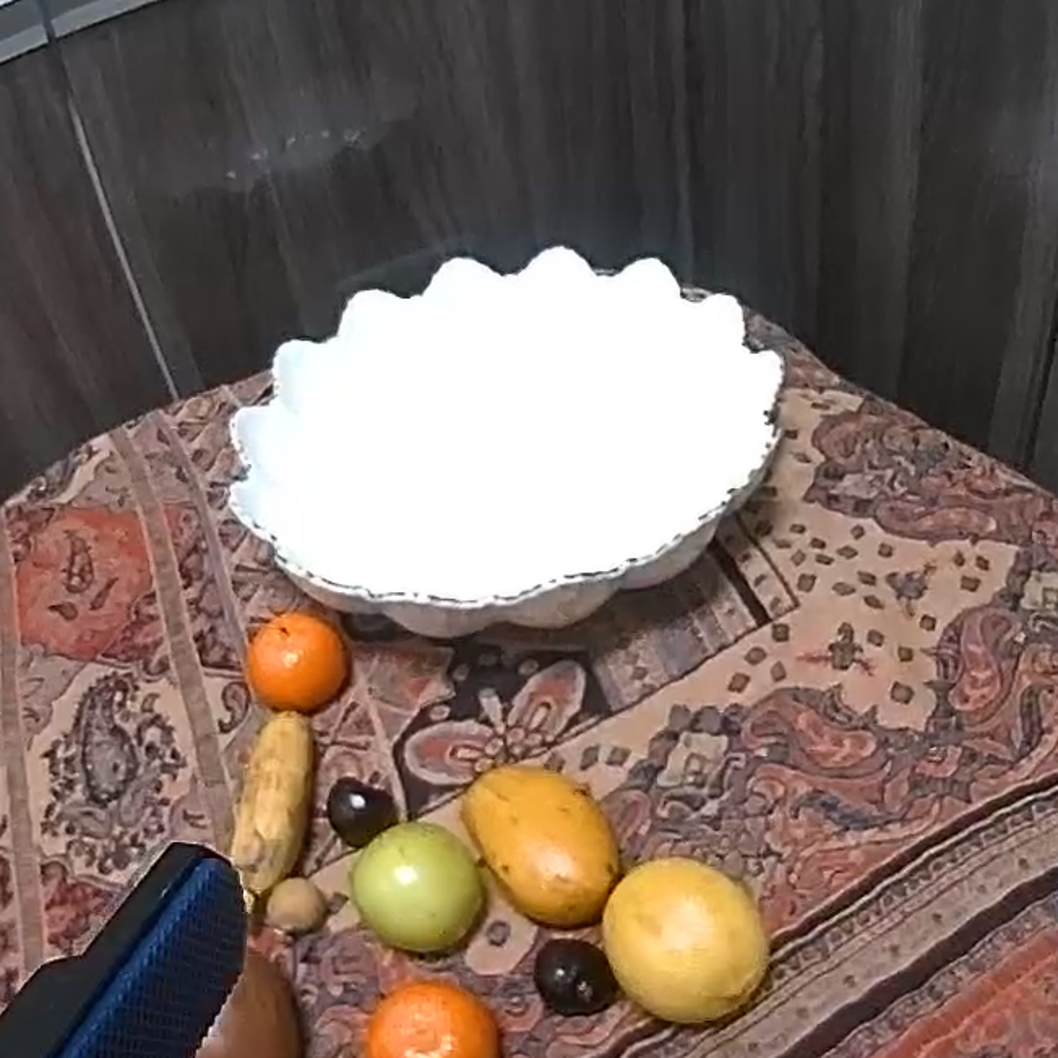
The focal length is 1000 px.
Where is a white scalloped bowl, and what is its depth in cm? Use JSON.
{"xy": [524, 447], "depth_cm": 56.0}
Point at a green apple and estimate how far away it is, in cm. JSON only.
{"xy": [416, 886], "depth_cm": 33.9}
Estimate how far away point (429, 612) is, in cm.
41.0
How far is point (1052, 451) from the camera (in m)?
0.564
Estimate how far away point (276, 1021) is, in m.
0.310
